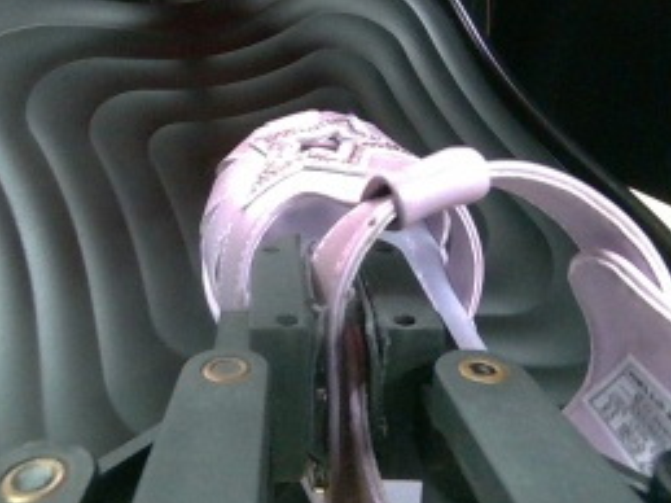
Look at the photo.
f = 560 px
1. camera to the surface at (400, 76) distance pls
roughly 29.0 cm
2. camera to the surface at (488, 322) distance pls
roughly 22.5 cm
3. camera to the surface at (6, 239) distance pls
roughly 19.2 cm
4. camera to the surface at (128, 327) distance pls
roughly 18.4 cm
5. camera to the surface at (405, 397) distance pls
roughly 8.2 cm
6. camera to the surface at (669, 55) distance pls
roughly 89.1 cm
